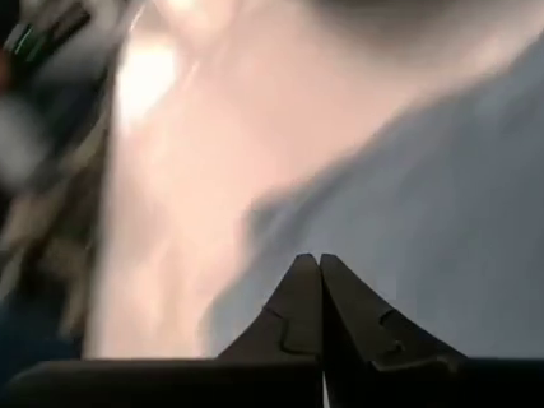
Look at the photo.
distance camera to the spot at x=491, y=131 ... 22 cm
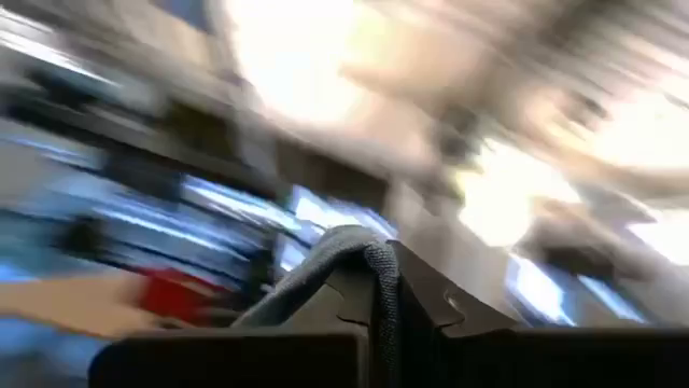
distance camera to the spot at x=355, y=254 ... 9 cm
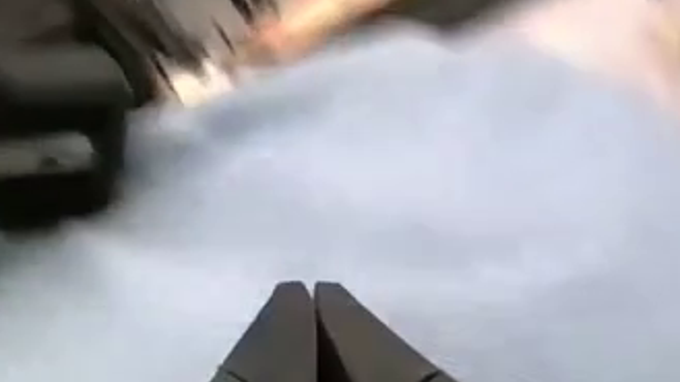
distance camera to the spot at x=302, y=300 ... 10 cm
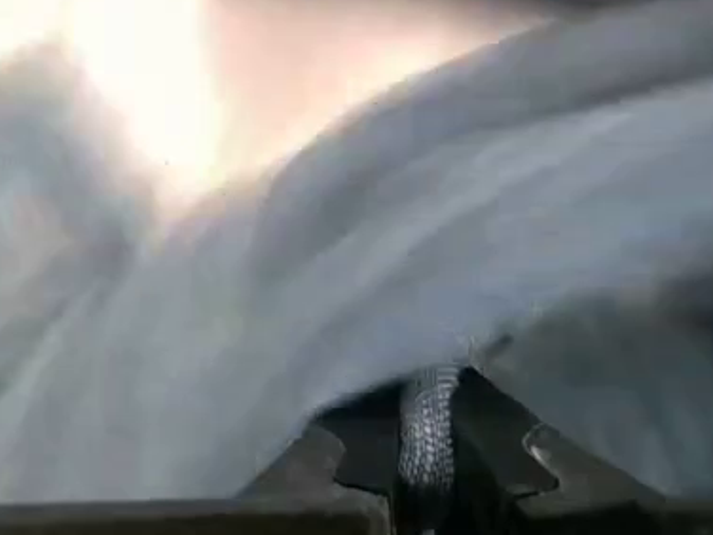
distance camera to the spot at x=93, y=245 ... 25 cm
